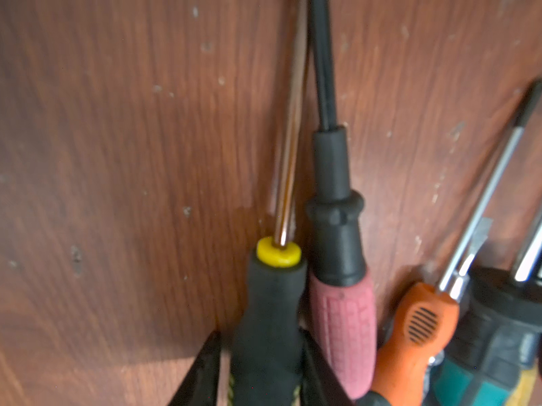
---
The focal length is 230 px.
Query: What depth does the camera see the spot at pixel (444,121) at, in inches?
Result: 3.0 in
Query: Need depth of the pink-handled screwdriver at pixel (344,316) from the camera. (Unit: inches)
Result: 2.9 in
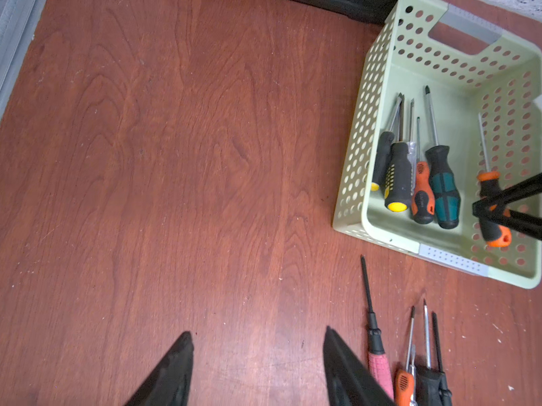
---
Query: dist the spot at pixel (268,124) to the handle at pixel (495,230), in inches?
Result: 11.5 in
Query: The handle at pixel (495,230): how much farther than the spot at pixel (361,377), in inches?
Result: 7.8 in
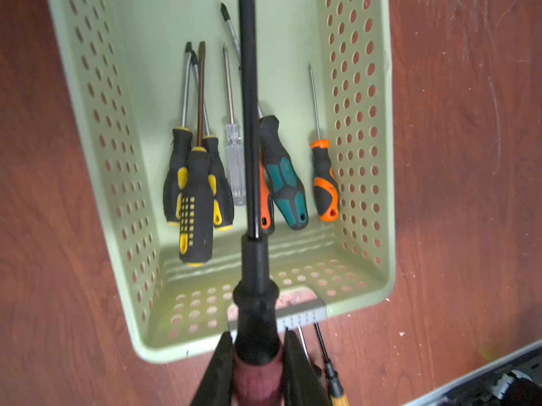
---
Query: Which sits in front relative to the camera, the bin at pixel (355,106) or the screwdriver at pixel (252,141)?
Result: the screwdriver
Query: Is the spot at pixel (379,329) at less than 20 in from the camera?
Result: yes
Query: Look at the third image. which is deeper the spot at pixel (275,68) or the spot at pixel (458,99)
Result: the spot at pixel (458,99)
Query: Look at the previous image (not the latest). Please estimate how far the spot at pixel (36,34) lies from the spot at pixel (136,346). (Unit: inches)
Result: 14.9 in
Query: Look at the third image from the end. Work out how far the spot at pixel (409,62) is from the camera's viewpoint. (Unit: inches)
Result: 2.7 in
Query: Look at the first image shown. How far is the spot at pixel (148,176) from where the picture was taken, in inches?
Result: 2.6 in
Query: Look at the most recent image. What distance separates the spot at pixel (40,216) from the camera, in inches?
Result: 8.0 in
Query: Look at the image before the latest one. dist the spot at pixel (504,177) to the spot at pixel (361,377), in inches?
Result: 15.3 in
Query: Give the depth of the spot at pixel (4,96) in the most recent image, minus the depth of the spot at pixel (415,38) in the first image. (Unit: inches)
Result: 4.8 in
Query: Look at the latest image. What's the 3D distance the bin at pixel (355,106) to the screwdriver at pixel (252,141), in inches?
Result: 6.9 in
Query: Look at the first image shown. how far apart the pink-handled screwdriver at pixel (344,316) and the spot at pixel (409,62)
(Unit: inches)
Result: 2.9 in
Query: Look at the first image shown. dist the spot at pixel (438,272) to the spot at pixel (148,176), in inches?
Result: 4.7 in
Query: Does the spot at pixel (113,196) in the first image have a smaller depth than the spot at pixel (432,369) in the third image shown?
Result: yes
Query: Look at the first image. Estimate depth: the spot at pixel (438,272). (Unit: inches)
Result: 3.9 in
